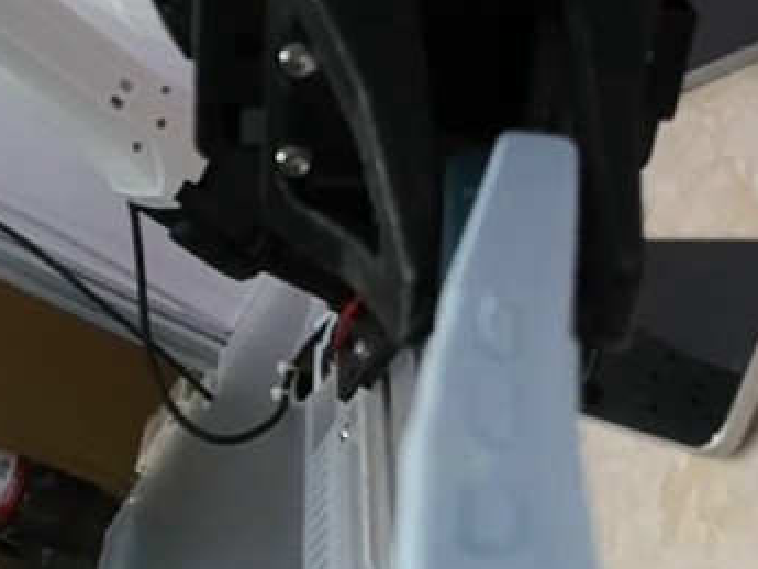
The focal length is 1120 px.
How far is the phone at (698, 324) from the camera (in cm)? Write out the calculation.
Real size: about 6.8 cm
Edge pixels: (654, 439), (731, 242)
Size in the image = sqrt((731 - 654)^2 + (439 - 242)^2) = 212 px
Depth = focal length * real size / size in the image = 1120 * 6.8 / 212 = 35.9 cm
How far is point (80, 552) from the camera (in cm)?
101.5
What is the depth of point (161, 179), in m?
0.594
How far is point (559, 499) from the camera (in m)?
0.067
